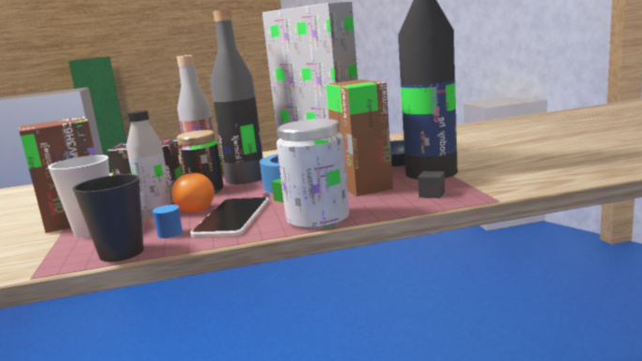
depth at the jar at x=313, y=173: 73.6 cm
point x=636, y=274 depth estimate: 246.1 cm
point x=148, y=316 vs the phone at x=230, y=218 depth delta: 169.8 cm
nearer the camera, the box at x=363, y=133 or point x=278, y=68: The box at x=363, y=133
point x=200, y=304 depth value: 258.2 cm
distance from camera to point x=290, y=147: 73.4 cm
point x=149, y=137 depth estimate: 85.9 cm
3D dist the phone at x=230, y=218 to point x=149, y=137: 18.1 cm
